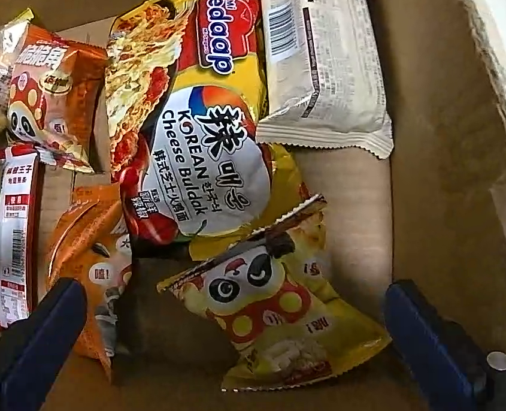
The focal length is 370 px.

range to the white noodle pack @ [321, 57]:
16.9cm.
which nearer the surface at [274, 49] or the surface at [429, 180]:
The surface at [429, 180].
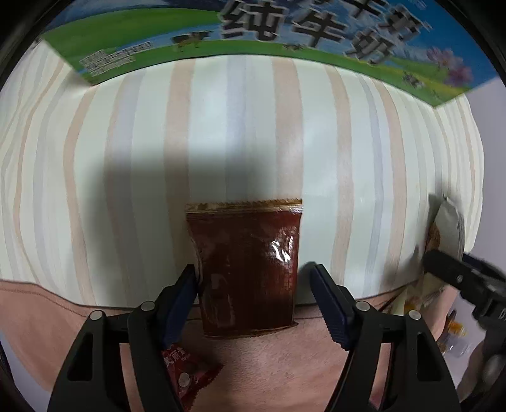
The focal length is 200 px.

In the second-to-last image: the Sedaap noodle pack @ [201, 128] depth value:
17.7cm.
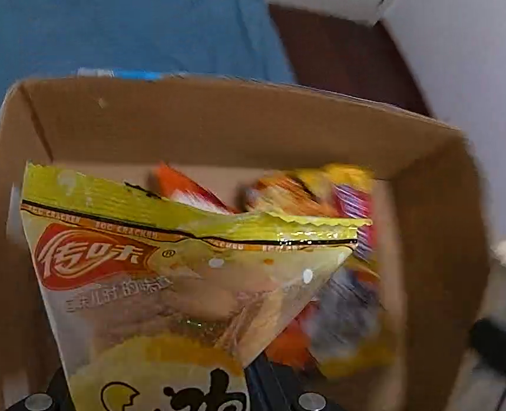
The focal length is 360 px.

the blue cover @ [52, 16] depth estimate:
65.5cm.
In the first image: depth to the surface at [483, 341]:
10.0cm.
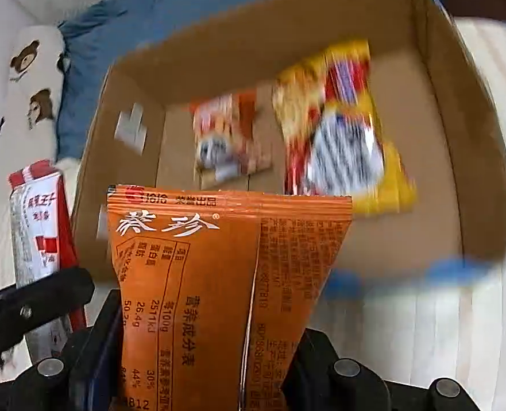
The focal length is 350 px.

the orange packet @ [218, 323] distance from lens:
8.4cm.
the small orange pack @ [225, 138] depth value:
37.4cm.
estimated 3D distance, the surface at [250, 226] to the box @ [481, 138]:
22.3cm.
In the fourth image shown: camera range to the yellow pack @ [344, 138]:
29.9cm.
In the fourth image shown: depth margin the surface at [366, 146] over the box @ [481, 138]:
6.9cm.
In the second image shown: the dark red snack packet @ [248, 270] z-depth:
9.6cm.
